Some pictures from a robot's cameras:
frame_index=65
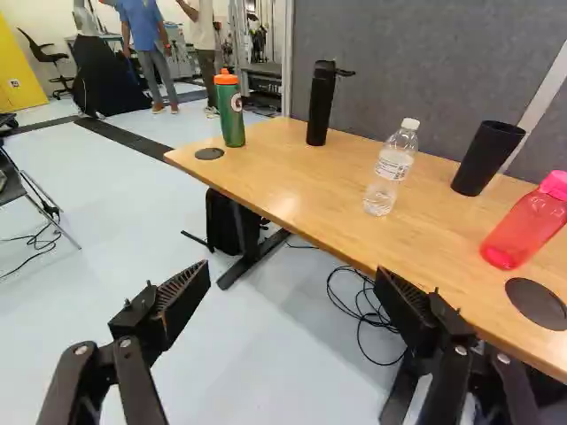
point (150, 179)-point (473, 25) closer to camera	Point (473, 25)
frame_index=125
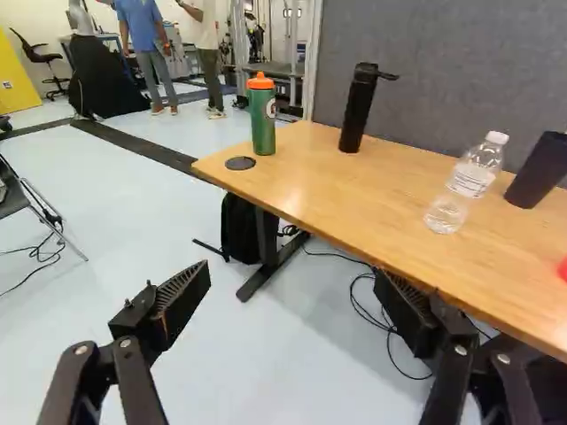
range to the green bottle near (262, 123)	23.8 inches
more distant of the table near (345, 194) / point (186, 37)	Point (186, 37)
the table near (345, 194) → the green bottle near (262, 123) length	12.3 inches
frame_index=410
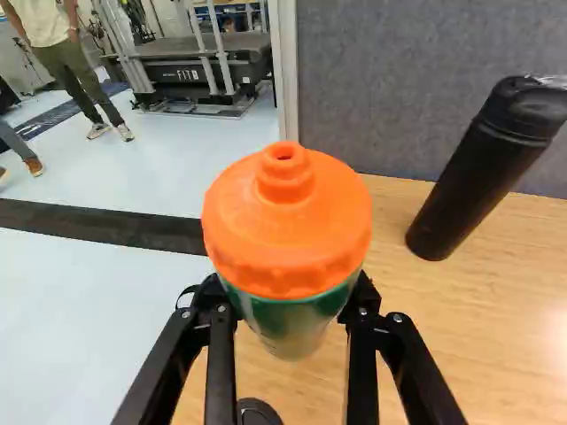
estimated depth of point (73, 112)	113.4 inches
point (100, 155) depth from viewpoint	78.1 inches
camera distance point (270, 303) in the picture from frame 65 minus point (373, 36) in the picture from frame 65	12.9 inches
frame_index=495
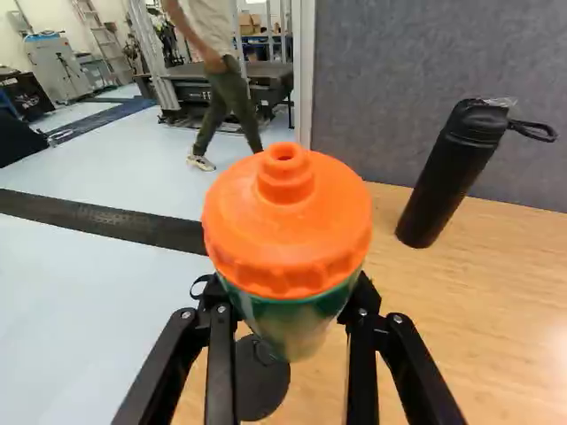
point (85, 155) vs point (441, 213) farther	Point (85, 155)
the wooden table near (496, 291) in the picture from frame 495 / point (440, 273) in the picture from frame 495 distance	3.3 inches
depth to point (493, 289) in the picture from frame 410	12.0 inches
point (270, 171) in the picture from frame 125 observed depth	23.6 inches
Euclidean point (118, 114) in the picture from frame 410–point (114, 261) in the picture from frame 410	67.6 inches
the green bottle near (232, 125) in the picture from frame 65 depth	26.4 inches
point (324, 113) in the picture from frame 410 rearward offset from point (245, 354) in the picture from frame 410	7.3 inches
